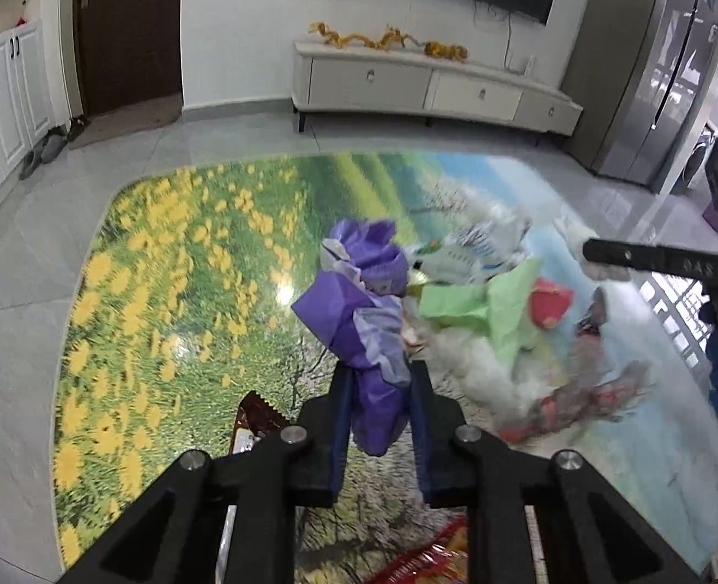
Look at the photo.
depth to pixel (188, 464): 6 cm.
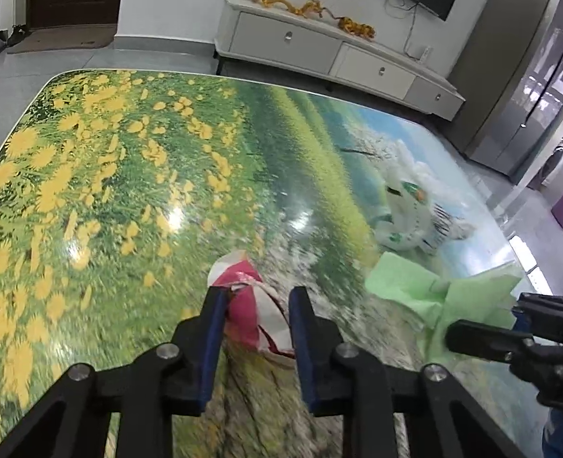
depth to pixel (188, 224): 18 cm.
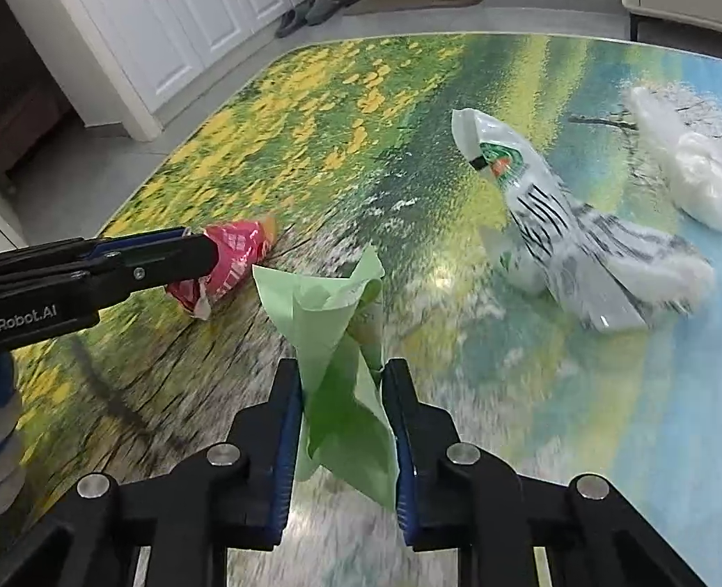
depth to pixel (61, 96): 250 cm.
